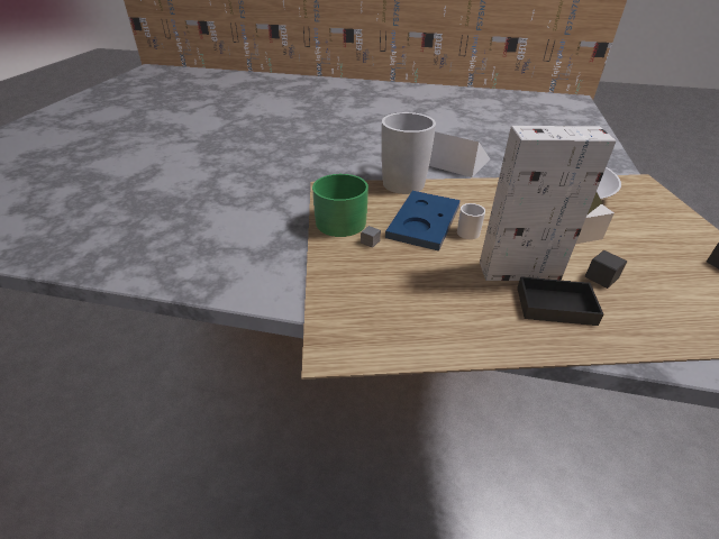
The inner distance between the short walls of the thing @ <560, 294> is 77 millimeters.
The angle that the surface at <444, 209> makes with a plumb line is 88 degrees.
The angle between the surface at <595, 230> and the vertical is 0 degrees.
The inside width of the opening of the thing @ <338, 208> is 73 millimeters.
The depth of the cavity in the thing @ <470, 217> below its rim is 35 millimeters.
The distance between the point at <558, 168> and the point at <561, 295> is 160 millimeters.
